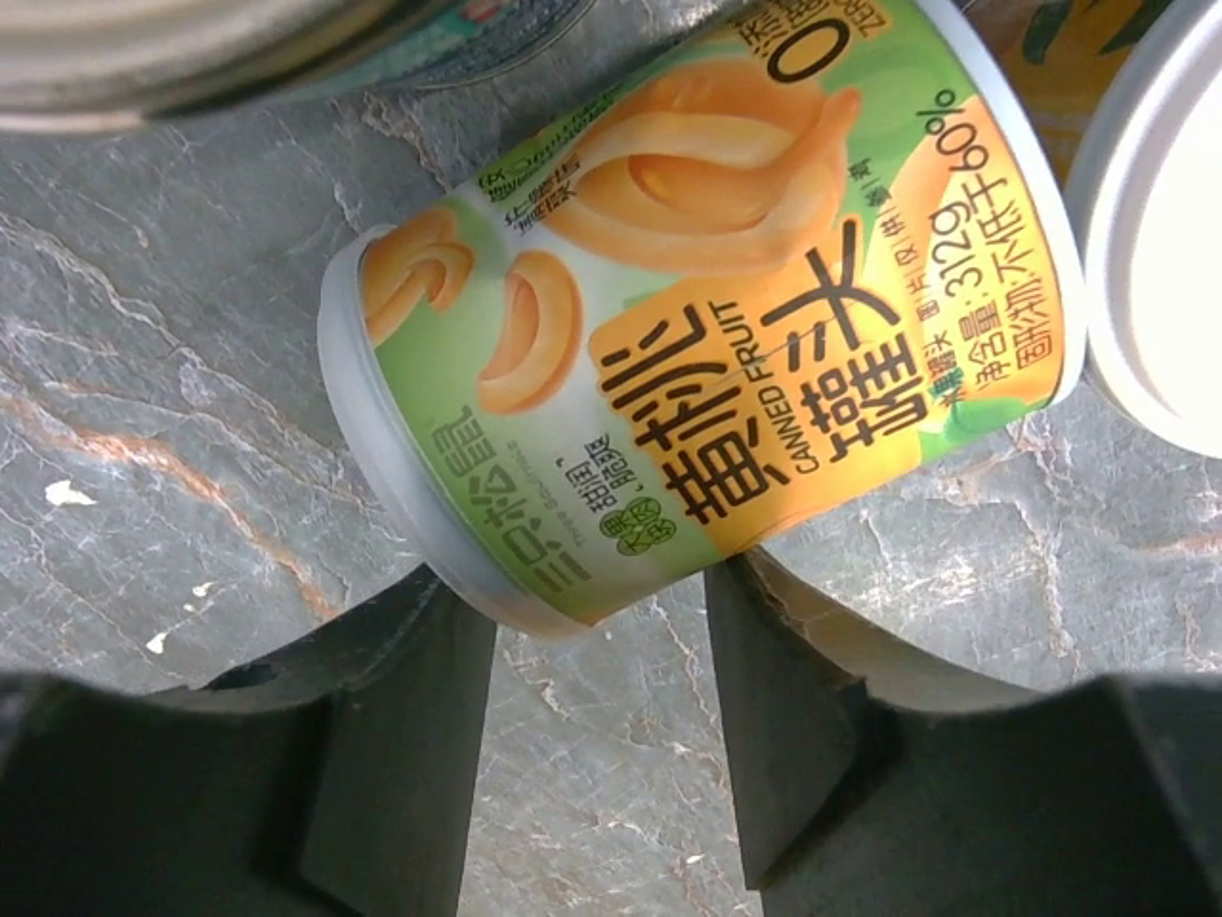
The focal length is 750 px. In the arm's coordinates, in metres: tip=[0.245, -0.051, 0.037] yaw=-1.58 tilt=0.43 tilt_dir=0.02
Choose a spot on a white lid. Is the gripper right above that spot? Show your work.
White lid: at (1142, 191)
Spot straight below the gripper: (604, 472)
Error right in the image ≈ 0.059 m
Error up in the image ≈ 0.072 m
Image right, in the arm's axes = (cos(yaw), sin(yaw)) = (cos(-1.58), sin(-1.58)) = (-0.009, -1.000)
Image up, in the arm's axes = (-sin(yaw), cos(yaw)) = (1.000, -0.009)
Move = error right × image right + error up × image up = 0.059 × (-0.009, -1.000) + 0.072 × (1.000, -0.009) = (0.071, -0.060) m
Target = tip + move = (0.245, -0.051) + (0.071, -0.060) = (0.316, -0.111) m
Distance to move = √(0.071² + (-0.060)²) = 0.093 m
Lined up (within 0.02 m)? 0.093 ≥ 0.02, so no
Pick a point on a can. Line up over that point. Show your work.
Can: at (778, 272)
Spot straight below the gripper: (604, 472)
Error right in the image ≈ 0.020 m
Error up in the image ≈ 0.063 m
Image right, in the arm's axes = (cos(yaw), sin(yaw)) = (cos(-1.58), sin(-1.58)) = (-0.009, -1.000)
Image up, in the arm's axes = (-sin(yaw), cos(yaw)) = (1.000, -0.009)
Move = error right × image right + error up × image up = 0.020 × (-0.009, -1.000) + 0.063 × (1.000, -0.009) = (0.063, -0.021) m
Target = tip + move = (0.245, -0.051) + (0.063, -0.021) = (0.308, -0.072) m
Distance to move = √(0.063² + (-0.021)²) = 0.066 m
Lined up before the move (within 0.02 m)? 0.066 ≥ 0.02, so no
